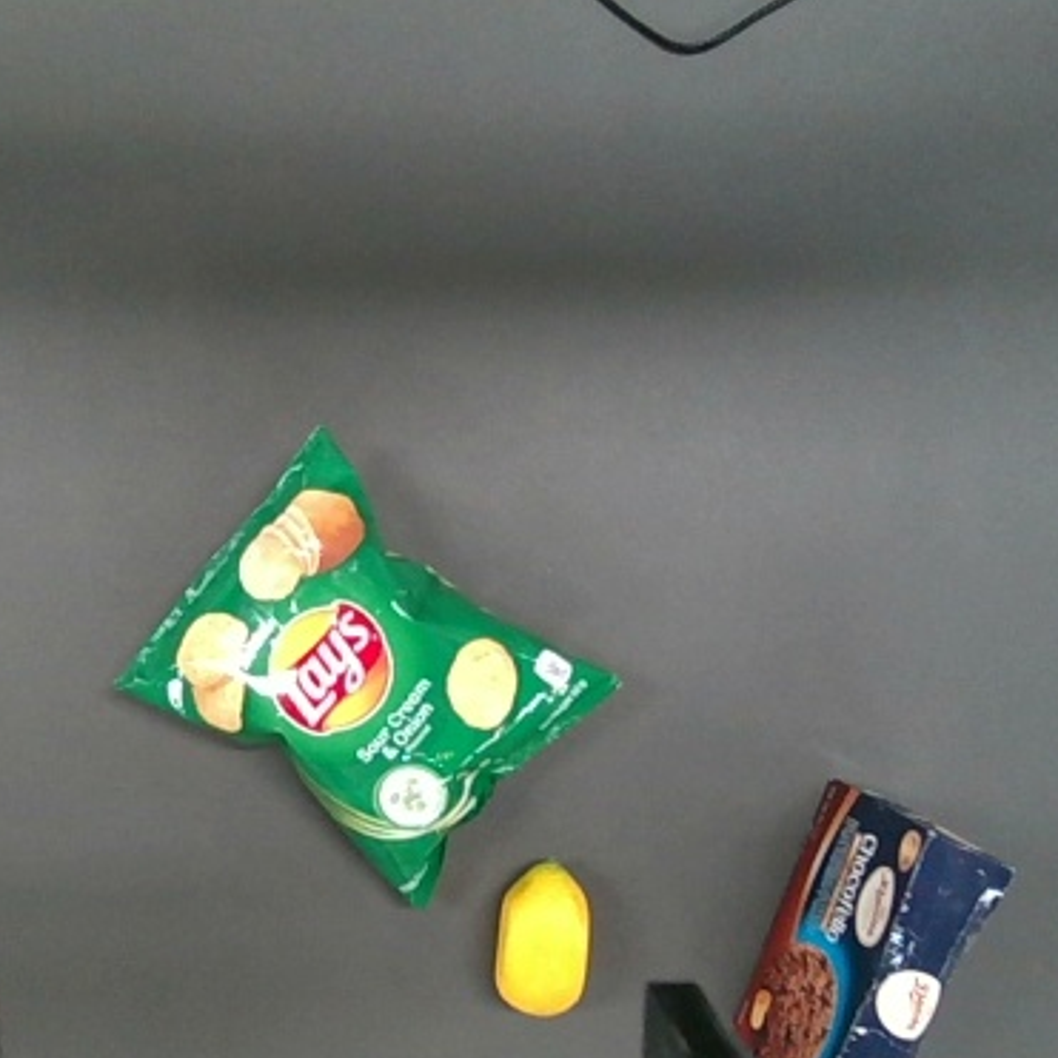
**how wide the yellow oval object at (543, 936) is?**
46 millimeters

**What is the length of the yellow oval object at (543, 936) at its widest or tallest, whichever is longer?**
79 millimeters

